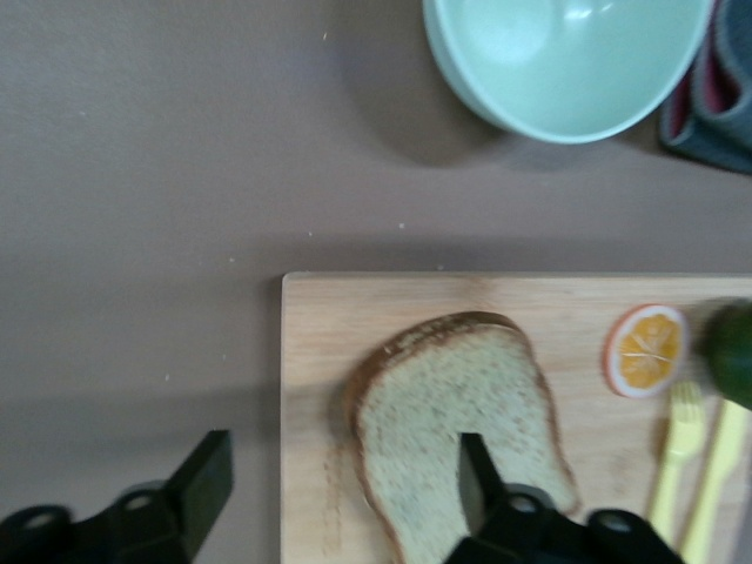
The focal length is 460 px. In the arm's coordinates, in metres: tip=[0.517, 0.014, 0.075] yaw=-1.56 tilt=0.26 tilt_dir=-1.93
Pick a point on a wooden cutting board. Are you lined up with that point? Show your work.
Wooden cutting board: pixel (317, 387)
Where the gripper would land: (324, 377)
Offset right in the picture ≈ -0.004 m
Offset up in the picture ≈ -0.004 m
Picture right, in the arm's axes = (cos(yaw), sin(yaw)) = (cos(-1.56), sin(-1.56)) = (0.011, -1.000)
Picture up, in the arm's axes = (-sin(yaw), cos(yaw)) = (1.000, 0.011)
Move = offset right × picture right + offset up × picture up = -0.004 × (0.011, -1.000) + (-0.004) × (1.000, 0.011) = (-0.004, 0.004) m
New position = tip + move = (0.517, 0.014) + (-0.004, 0.004) = (0.513, 0.018) m
Length of the move = √((-0.004)² + 0.004²) = 0.006 m
Lined up (within 0.02 m)? 0.006 < 0.02, so yes
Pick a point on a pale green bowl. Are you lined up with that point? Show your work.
Pale green bowl: pixel (563, 59)
Where the gripper would land: (324, 377)
Offset right in the picture ≈ 0.121 m
Offset up in the picture ≈ 0.153 m
Picture right, in the arm's axes = (cos(yaw), sin(yaw)) = (cos(-1.56), sin(-1.56)) = (0.011, -1.000)
Picture up, in the arm's axes = (-sin(yaw), cos(yaw)) = (1.000, 0.011)
Move = offset right × picture right + offset up × picture up = 0.121 × (0.011, -1.000) + 0.153 × (1.000, 0.011) = (0.154, -0.119) m
New position = tip + move = (0.517, 0.014) + (0.154, -0.119) = (0.671, -0.105) m
Length of the move = √(0.154² + (-0.119)²) = 0.195 m
Lined up (within 0.02 m)? 0.195 ≥ 0.02, so no
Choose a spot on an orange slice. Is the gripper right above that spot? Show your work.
Orange slice: pixel (645, 351)
Where the gripper would land: (324, 377)
Offset right in the picture ≈ 0.189 m
Offset up in the picture ≈ -0.004 m
Picture right, in the arm's axes = (cos(yaw), sin(yaw)) = (cos(-1.56), sin(-1.56)) = (0.011, -1.000)
Picture up, in the arm's axes = (-sin(yaw), cos(yaw)) = (1.000, 0.011)
Move = offset right × picture right + offset up × picture up = 0.189 × (0.011, -1.000) + (-0.004) × (1.000, 0.011) = (-0.002, -0.189) m
New position = tip + move = (0.517, 0.014) + (-0.002, -0.189) = (0.515, -0.175) m
Length of the move = √((-0.002)² + (-0.189)²) = 0.189 m
Lined up (within 0.02 m)? 0.189 ≥ 0.02, so no
